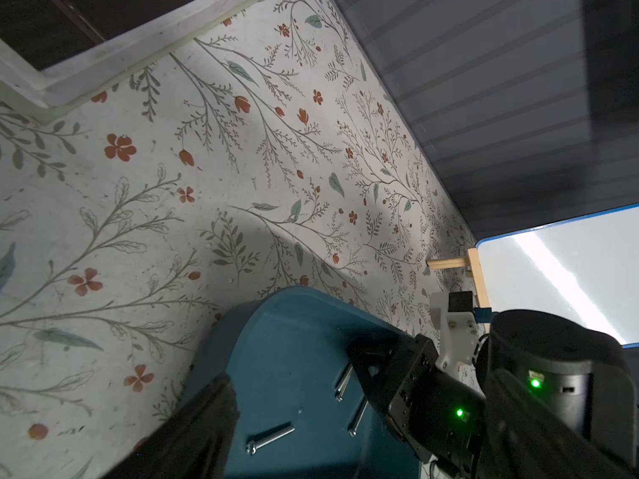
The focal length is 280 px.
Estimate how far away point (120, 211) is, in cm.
17.4
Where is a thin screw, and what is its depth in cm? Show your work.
Pixel: (253, 444)
Endpoints: (246, 450), (291, 424)
Apparent size = √((291 − 246)² + (450 − 424)²) = 52 px
True size ≈ 4.1 cm
Distance = focal length × true size ÷ apparent size = 280 × 4.1 ÷ 52 = 22.1 cm
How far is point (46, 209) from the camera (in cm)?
14.9
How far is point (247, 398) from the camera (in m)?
0.21
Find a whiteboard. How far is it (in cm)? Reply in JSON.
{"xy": [603, 269], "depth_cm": 43.5}
